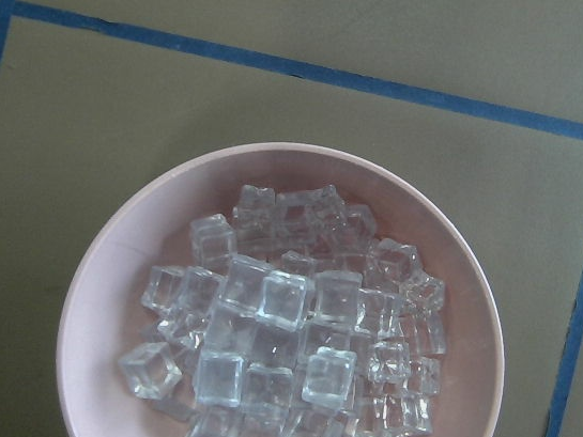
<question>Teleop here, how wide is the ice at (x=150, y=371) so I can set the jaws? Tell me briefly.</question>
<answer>The ice at (x=150, y=371) is approximately 2.7 cm in width.</answer>
